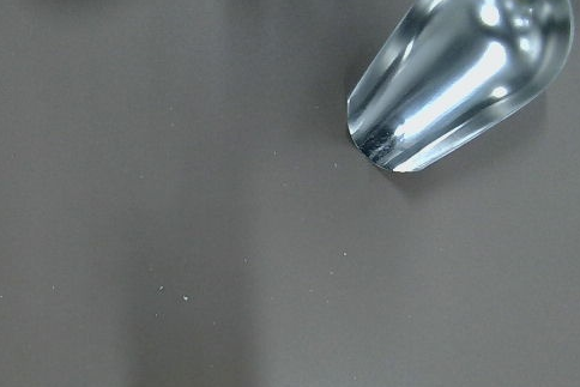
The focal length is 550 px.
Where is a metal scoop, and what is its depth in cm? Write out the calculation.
Pixel: (483, 42)
Edge pixels: (418, 0), (523, 105)
Apparent size = sqrt((523 - 418)**2 + (105 - 0)**2) = 148 px
Actual size ~ 9.5 cm
Distance = focal length * actual size / apparent size = 550 * 9.5 / 148 = 35.3 cm
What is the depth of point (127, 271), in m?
0.410
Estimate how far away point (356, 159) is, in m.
0.393
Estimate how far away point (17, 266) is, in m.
0.419
